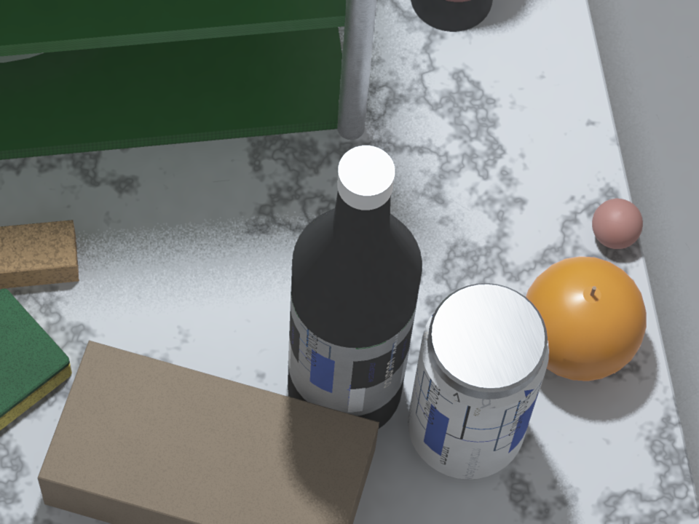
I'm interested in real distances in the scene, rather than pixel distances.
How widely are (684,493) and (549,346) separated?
0.435 ft

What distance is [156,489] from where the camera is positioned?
130.8 cm

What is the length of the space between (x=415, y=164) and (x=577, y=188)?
0.113 meters

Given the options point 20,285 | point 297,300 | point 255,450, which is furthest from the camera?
point 20,285

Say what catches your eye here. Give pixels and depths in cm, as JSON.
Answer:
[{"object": "ball", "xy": [617, 223], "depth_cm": 142.2}, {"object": "box", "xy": [199, 449], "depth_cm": 132.1}]

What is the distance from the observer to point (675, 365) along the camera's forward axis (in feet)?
7.440

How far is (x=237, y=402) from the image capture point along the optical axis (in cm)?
133.5

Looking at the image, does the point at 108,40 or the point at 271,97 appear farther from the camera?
the point at 271,97

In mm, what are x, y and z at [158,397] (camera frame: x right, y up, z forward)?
(-120, -85, 1335)

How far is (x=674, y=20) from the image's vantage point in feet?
8.058

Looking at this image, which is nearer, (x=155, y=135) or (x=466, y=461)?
(x=466, y=461)

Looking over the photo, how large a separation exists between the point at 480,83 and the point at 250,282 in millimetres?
225

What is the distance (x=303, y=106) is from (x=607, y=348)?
0.931ft

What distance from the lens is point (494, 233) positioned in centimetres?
145.2

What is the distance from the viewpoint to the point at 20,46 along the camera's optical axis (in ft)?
4.373

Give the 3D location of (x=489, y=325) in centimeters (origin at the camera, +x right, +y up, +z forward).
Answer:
(8.3, -3.8, 125.7)

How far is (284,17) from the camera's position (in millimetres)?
1346

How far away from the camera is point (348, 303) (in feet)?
3.955
